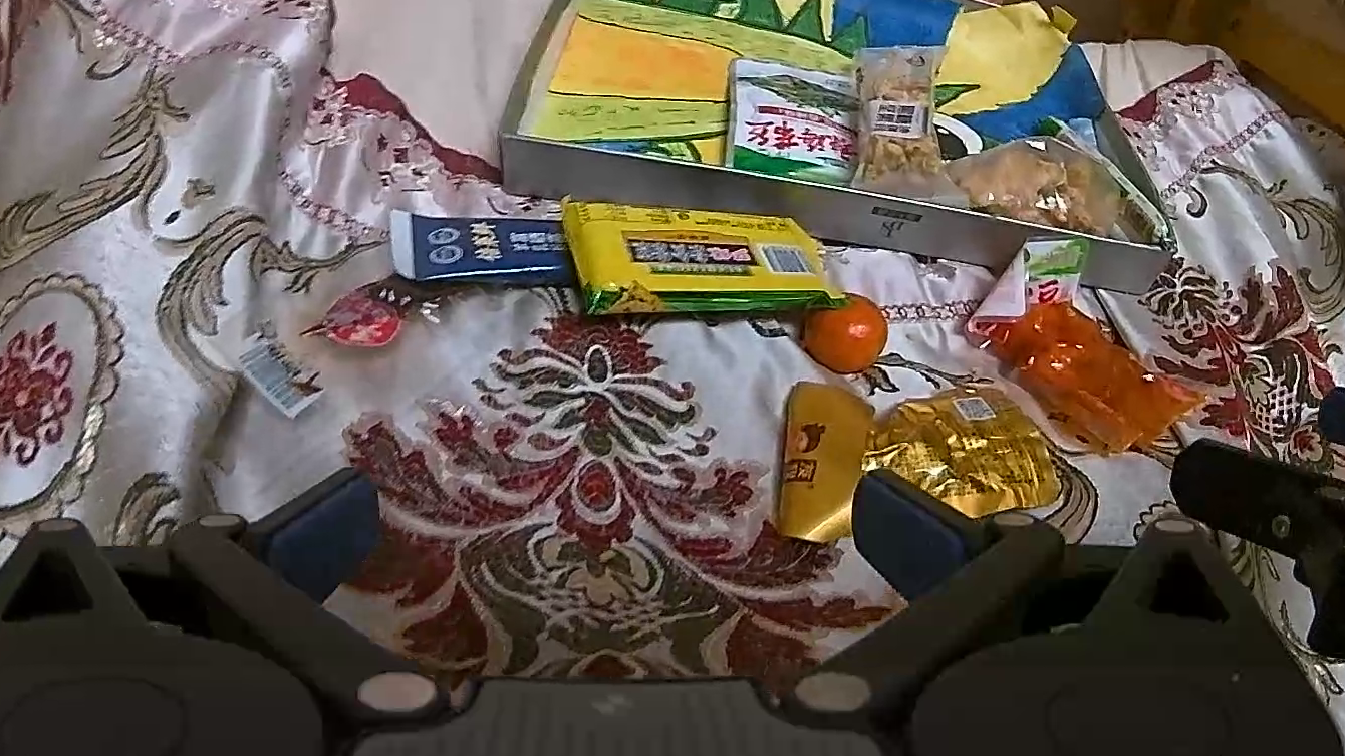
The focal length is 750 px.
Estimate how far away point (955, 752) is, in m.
0.045
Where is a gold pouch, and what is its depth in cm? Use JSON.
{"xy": [964, 448], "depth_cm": 23.5}
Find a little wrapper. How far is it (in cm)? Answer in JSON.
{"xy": [281, 378], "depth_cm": 21.1}
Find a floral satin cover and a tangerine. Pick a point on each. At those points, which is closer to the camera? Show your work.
Floral satin cover: at (60, 202), depth ≈ 20.4 cm
Tangerine: at (845, 334), depth ≈ 27.9 cm
Depths: 20.4 < 27.9
Answer: floral satin cover
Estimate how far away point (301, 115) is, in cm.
31.3
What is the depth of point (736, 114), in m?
0.379
